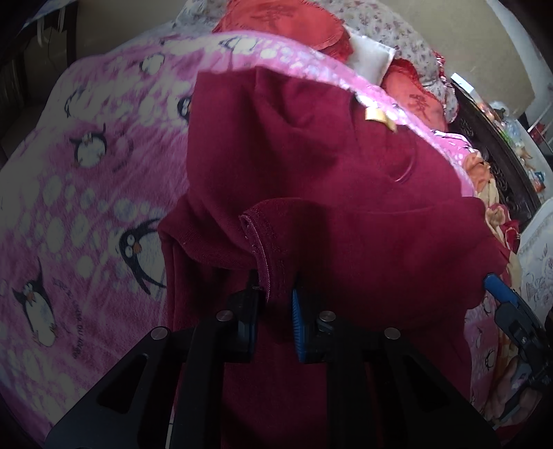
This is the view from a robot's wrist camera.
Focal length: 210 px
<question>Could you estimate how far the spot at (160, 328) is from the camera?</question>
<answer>6.8 cm</answer>
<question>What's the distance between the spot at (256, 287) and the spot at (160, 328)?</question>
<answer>4.9 cm</answer>
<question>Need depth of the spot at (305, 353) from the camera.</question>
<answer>6.5 cm</answer>
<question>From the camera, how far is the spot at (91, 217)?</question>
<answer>11.2 cm</answer>
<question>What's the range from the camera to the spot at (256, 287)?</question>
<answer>10.0 cm</answer>
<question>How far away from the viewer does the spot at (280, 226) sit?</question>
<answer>11.2 cm</answer>
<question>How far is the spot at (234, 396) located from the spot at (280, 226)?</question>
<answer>10.9 cm</answer>
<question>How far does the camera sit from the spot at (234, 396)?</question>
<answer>9.8 cm</answer>
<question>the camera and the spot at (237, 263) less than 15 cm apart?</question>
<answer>yes</answer>
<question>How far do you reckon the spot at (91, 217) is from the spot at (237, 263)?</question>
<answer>11.5 cm</answer>
